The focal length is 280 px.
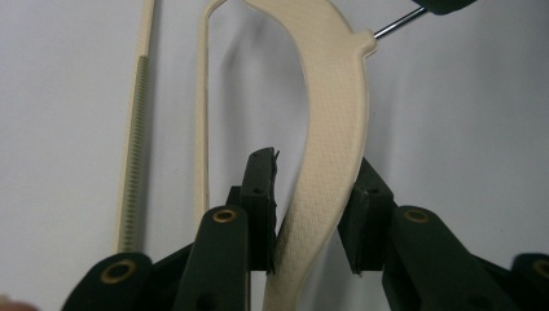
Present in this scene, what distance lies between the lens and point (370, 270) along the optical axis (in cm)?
7.1

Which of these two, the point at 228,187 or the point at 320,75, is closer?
the point at 320,75

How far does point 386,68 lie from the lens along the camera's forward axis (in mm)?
138

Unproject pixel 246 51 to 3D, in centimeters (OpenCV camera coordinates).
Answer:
(-1.7, -6.1, 16.4)

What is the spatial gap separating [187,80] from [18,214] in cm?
12.0

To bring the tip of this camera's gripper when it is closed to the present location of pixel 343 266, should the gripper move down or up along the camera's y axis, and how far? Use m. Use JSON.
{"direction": "down", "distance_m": 0.035}

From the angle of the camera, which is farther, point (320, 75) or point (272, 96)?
point (272, 96)

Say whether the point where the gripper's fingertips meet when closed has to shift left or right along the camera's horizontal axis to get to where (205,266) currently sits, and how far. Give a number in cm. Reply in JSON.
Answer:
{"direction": "left", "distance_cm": 2.2}

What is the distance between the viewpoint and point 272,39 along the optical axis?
0.162 m

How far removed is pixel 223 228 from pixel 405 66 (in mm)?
121

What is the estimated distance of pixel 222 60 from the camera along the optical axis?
0.166 metres

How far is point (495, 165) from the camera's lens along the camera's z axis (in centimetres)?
11.0

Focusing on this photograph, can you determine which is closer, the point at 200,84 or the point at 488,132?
the point at 488,132

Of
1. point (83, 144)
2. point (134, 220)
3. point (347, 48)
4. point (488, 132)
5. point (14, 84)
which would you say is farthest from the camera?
point (14, 84)

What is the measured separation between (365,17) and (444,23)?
0.039m

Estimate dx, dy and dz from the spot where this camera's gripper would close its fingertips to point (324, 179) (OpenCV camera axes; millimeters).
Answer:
(3, -1, -40)

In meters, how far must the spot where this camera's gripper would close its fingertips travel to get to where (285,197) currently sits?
0.011

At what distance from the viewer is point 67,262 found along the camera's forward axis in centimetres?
13.8

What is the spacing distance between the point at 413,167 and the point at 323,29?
69 mm

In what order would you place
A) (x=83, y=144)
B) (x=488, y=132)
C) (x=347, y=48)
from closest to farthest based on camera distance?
(x=347, y=48)
(x=488, y=132)
(x=83, y=144)

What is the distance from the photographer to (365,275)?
0.105 m

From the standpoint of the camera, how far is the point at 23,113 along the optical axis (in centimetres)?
18.9

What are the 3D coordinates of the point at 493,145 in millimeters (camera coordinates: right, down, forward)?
(89, -4, 113)

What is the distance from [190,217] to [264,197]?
77 millimetres

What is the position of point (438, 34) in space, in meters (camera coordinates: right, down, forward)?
(0.081, -0.060, 0.138)

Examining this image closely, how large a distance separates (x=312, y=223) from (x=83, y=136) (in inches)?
6.30

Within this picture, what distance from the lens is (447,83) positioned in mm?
128
